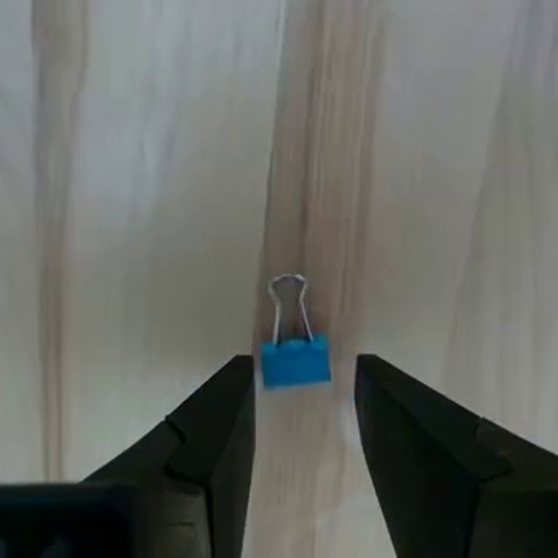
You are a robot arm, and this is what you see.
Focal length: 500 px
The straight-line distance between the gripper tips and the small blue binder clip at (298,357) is 5 millimeters.
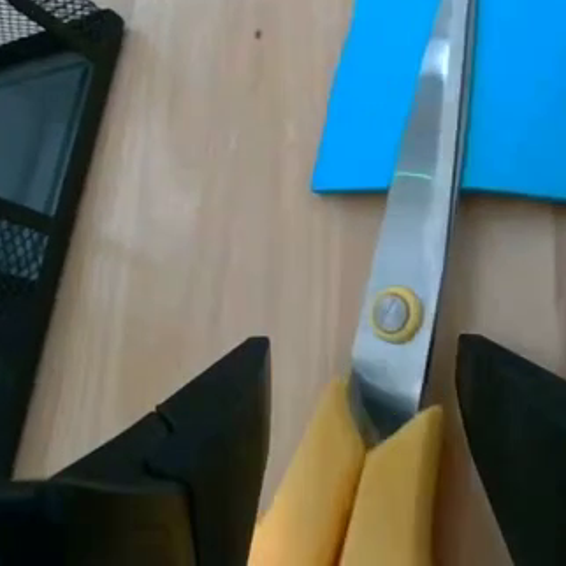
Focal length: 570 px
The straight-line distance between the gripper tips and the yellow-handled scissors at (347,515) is 29 millimeters.
